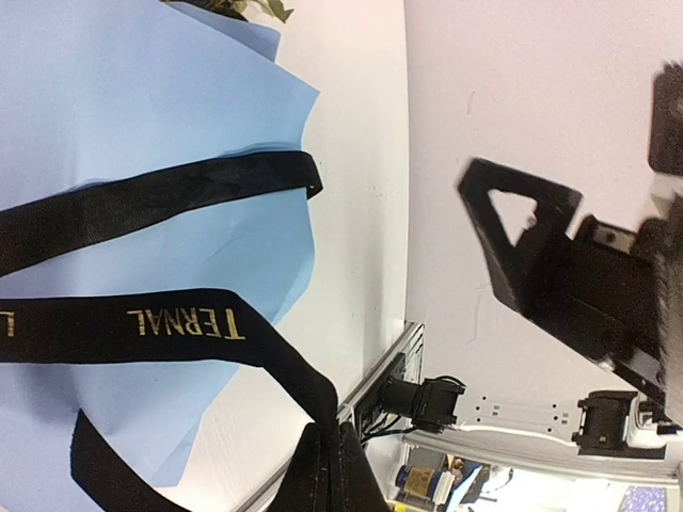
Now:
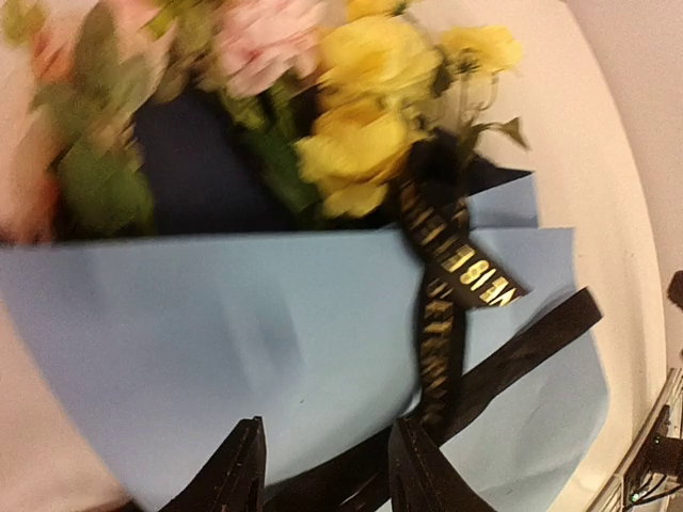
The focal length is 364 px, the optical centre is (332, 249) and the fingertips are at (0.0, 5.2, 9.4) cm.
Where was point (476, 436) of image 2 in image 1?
[153, 248]
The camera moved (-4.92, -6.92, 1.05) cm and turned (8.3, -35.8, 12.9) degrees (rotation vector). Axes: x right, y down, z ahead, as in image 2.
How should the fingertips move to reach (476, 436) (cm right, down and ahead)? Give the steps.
In image 1: (153, 248)
Lens distortion: too large to triangulate
Depth by eye ≈ 16.7 cm
Right of the camera ≈ 7.7 cm
Down from the camera ≈ 10.1 cm
From the fingertips = (right, down, depth) - fingertips = (7.7, 10.1, 16.7) - (0.0, 5.2, 9.4) = (7.7, 4.9, 7.3) cm
Between the fingers? no
